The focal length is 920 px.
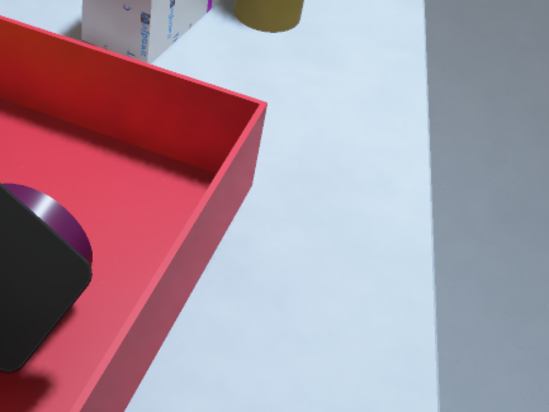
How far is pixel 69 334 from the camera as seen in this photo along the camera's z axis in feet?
1.747

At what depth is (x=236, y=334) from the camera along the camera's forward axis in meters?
0.557

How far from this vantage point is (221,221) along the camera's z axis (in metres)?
0.587

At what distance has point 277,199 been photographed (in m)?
0.647

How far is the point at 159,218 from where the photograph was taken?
2.007 ft

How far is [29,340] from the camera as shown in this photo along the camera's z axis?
18.03 inches

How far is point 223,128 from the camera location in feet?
2.046

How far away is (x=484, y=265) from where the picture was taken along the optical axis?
168.0cm

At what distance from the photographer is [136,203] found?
0.619 metres
